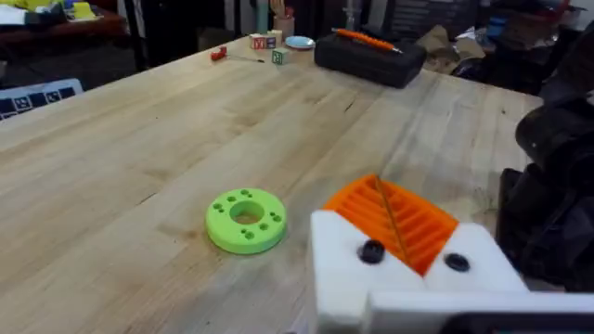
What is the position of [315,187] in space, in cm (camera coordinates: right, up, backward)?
(2.8, -2.3, -45.5)

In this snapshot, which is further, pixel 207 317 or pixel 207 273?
pixel 207 273

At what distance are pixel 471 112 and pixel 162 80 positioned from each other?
63.9 cm

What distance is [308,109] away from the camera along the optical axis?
0.640 m

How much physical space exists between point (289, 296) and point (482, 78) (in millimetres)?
1720

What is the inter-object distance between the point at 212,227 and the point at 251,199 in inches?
2.33

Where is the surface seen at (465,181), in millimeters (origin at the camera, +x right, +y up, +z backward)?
(252, -16, -498)

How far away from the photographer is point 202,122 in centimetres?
56.8

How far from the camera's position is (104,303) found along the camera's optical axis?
11.81 inches

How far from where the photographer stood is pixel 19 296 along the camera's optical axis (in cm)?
29.9

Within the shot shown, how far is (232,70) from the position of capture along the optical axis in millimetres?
767

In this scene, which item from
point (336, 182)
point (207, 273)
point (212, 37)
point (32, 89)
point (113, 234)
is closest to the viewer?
point (207, 273)

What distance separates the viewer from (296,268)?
348 millimetres

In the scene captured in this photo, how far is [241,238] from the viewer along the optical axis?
34.7 centimetres

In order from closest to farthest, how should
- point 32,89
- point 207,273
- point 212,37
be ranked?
point 207,273 < point 32,89 < point 212,37

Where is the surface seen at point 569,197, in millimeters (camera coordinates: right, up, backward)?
(274, -27, -337)

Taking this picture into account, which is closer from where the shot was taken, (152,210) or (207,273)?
(207,273)

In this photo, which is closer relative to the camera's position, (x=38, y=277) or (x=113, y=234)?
(x=38, y=277)

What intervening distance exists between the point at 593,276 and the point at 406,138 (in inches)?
12.38

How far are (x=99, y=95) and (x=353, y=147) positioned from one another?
0.467 m

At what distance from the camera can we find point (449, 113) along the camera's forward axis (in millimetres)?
686

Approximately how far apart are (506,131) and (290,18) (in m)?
0.633

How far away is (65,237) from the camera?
1.160ft
